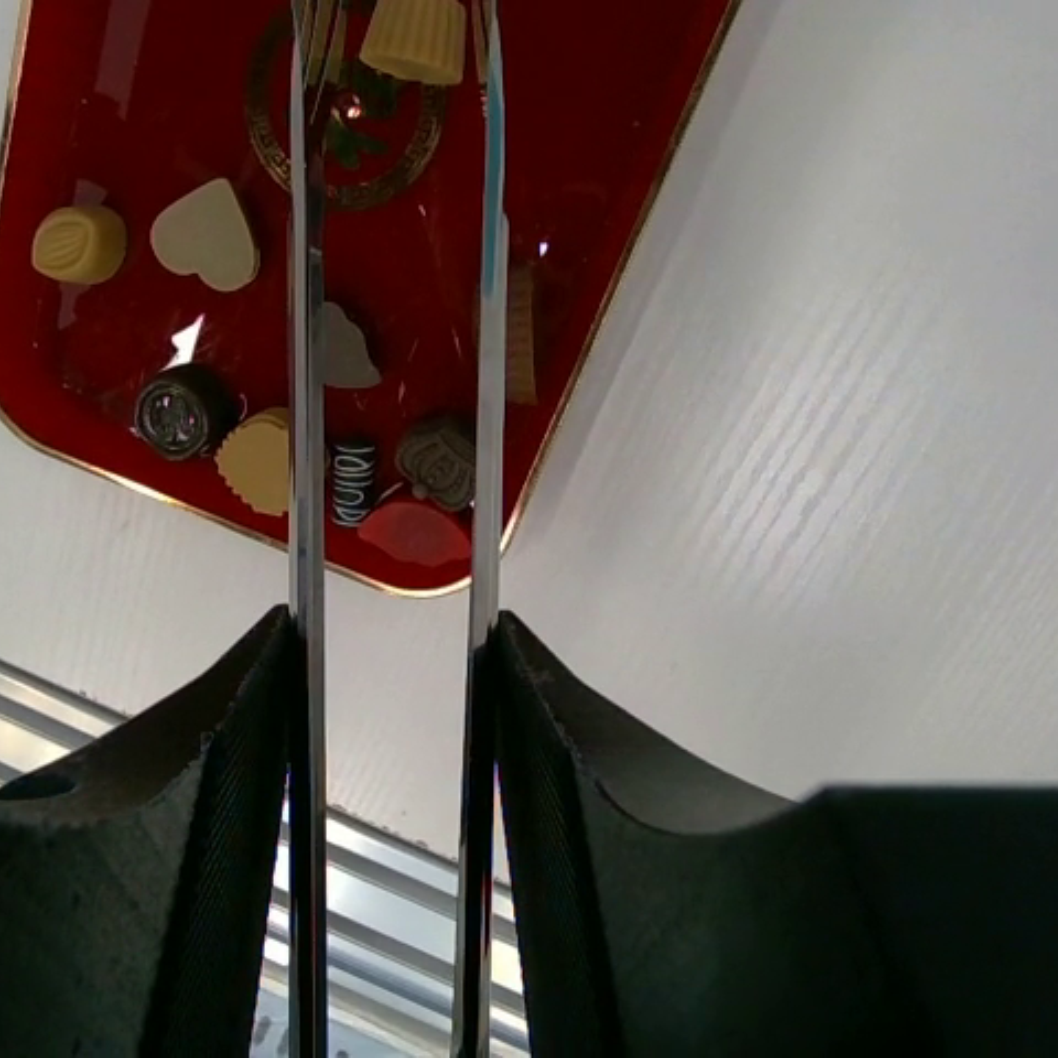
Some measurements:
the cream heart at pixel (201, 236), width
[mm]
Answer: Somewhere near 26 mm.
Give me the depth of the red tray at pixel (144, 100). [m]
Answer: 0.236 m or so.
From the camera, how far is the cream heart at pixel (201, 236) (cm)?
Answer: Estimated at 23.2 cm.
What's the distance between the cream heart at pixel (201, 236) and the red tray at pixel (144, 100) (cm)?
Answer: roughly 4.3 cm
